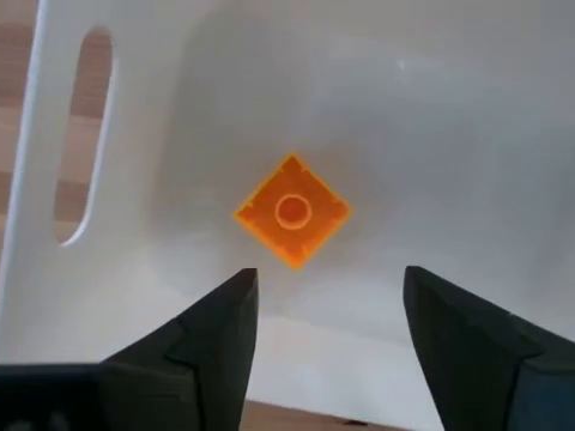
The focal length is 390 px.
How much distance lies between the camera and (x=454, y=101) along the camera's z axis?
0.16 metres

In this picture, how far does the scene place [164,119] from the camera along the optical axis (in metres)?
0.16

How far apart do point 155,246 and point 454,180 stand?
13.6cm

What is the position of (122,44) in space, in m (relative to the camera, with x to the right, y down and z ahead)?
(-0.066, -0.068, 0.156)

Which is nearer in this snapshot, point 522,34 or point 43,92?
point 43,92

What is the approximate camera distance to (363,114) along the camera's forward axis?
0.539 ft

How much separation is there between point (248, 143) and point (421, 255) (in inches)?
3.69

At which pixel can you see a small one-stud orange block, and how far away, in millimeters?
(291, 214), 147 millimeters

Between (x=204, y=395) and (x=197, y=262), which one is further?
(x=197, y=262)

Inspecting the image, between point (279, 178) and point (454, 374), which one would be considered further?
point (279, 178)

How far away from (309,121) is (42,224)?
0.346ft

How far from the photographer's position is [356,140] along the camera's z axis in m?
0.17

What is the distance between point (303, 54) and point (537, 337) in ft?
0.44

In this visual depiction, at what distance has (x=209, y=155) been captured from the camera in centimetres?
16.6

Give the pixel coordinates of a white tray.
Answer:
(483, 143)

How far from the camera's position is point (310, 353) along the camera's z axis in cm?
18.4

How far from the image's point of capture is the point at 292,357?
0.605 ft

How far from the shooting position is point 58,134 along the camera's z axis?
0.10m

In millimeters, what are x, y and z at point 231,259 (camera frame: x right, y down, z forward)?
(-25, 20, 175)
